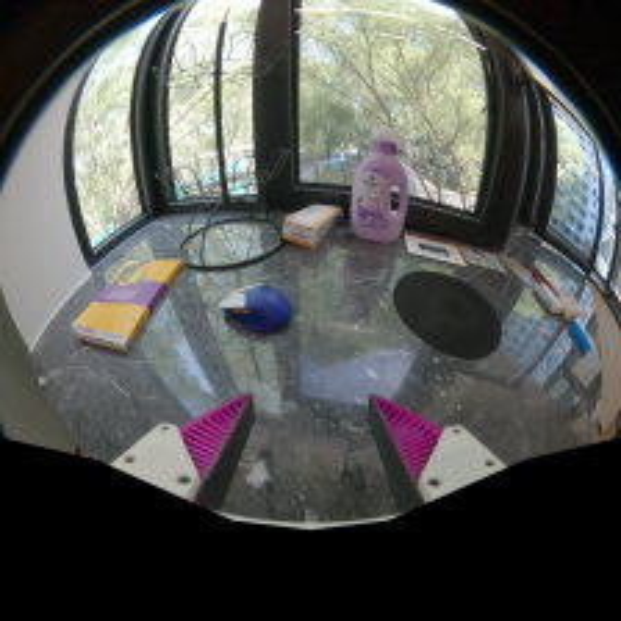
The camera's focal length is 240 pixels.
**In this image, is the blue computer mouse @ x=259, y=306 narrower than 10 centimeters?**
yes

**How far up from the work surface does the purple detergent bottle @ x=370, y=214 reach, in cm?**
24.8 centimeters

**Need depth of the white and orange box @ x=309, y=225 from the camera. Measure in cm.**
47.2 centimeters

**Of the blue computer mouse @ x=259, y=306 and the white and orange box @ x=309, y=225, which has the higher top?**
the white and orange box

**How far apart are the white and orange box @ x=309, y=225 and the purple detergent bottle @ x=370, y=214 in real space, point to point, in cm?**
14.2 centimeters

